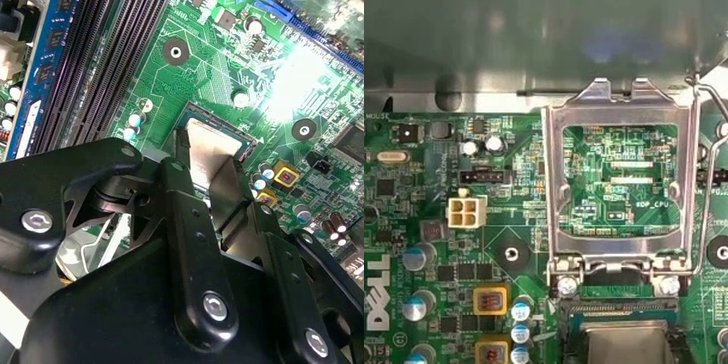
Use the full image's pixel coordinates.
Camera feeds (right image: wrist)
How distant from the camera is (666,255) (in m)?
0.163

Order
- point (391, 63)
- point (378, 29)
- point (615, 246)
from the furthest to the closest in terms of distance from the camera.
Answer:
point (615, 246)
point (391, 63)
point (378, 29)

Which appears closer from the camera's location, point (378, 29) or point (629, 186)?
point (378, 29)

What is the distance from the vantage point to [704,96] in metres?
0.174

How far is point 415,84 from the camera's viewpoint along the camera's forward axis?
0.164 m

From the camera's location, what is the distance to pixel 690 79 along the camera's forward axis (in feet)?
0.487

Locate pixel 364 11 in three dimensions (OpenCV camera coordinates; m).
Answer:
(-0.035, -0.033, 0.094)

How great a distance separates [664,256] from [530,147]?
0.200 feet

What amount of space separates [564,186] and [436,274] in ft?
0.180

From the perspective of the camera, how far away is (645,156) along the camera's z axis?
167mm

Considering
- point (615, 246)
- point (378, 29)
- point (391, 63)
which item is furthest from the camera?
point (615, 246)

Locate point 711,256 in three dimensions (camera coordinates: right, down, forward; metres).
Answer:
(0.060, 0.027, 0.165)

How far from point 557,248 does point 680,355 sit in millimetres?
53

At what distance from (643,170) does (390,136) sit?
91 mm

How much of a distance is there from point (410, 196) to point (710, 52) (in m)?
0.113

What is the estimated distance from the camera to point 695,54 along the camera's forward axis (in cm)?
11.8

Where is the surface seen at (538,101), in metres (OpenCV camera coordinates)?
(-0.003, -0.030, 0.175)

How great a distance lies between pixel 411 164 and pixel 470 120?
0.085ft

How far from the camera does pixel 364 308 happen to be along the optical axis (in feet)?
0.573

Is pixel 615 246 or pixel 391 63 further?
pixel 615 246

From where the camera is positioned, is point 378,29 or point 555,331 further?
point 555,331

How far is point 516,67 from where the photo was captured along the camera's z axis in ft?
0.449

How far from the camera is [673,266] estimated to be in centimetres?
16.3
